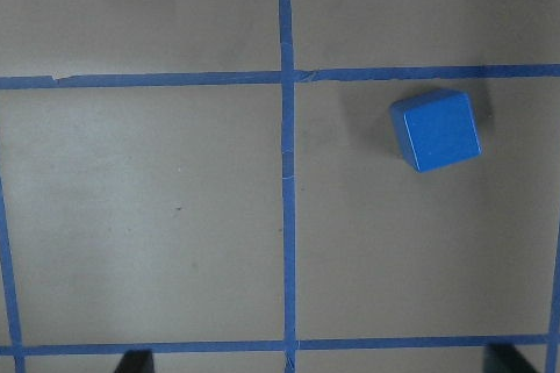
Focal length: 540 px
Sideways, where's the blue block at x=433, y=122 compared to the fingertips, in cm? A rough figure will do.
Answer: Right: 10 centimetres
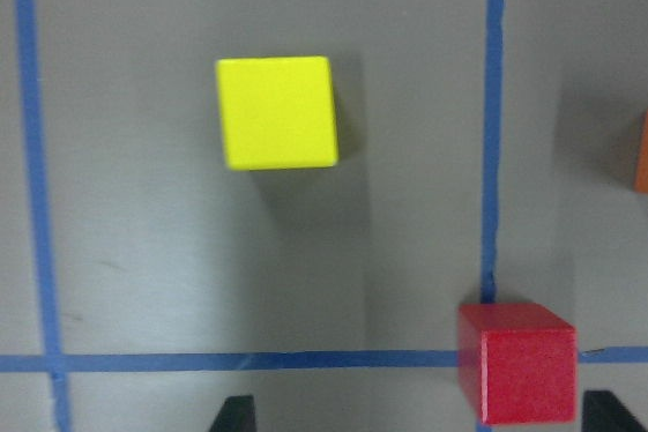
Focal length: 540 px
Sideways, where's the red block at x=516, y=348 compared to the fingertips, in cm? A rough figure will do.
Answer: Right: 6 centimetres
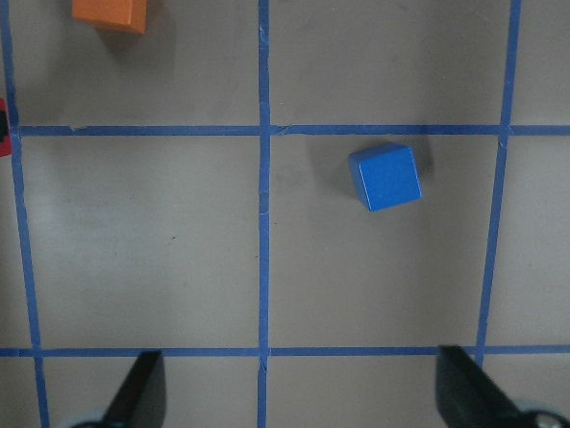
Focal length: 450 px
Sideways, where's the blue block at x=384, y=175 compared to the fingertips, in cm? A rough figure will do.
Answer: Right: 9 centimetres
